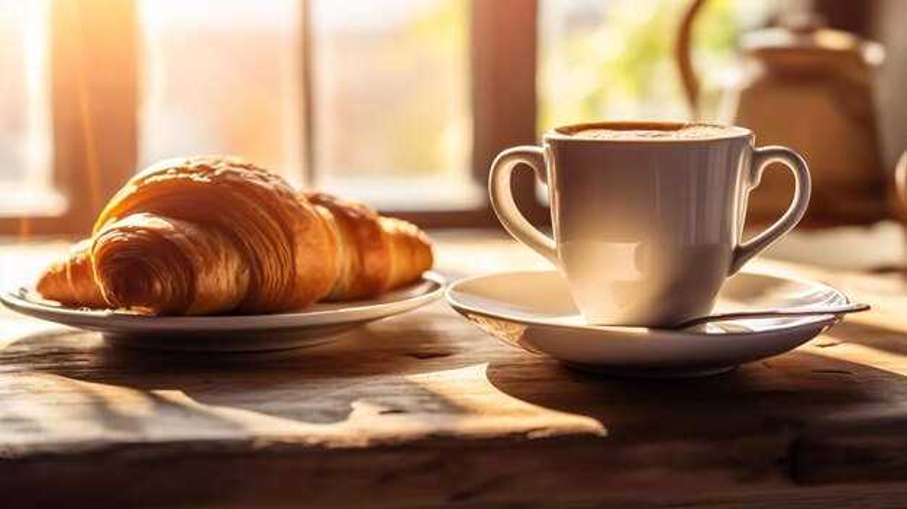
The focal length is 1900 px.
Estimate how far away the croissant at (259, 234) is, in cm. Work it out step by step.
Opposite edges: (44, 271), (431, 269)
Real size across the view ≈ 15.2 cm
Size in the image = √((431 − 44)² + (271 − 269)²) = 387 px
Distance from the camera = focal length × real size ÷ size in the image = 1900 × 15.2 ÷ 387 = 74.6 cm
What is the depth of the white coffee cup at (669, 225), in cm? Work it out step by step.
Opposite edges: (487, 190), (811, 190)
Real size across the view ≈ 11.9 cm
Size in the image = 811 − 487 = 324 px
Distance from the camera = focal length × real size ÷ size in the image = 1900 × 11.9 ÷ 324 = 69.8 cm
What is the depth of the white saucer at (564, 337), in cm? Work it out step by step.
Opposite edges: (445, 296), (849, 302)
Real size across the view ≈ 14.2 cm
Size in the image = √((849 − 445)² + (302 − 296)²) = 404 px
Distance from the camera = focal length × real size ÷ size in the image = 1900 × 14.2 ÷ 404 = 66.8 cm
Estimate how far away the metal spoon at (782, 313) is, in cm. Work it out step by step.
Opposite edges: (680, 323), (870, 306)
Real size across the view ≈ 6.8 cm
Size in the image = √((870 − 680)² + (323 − 306)²) = 191 px
Distance from the camera = focal length × real size ÷ size in the image = 1900 × 6.8 ÷ 191 = 67.6 cm
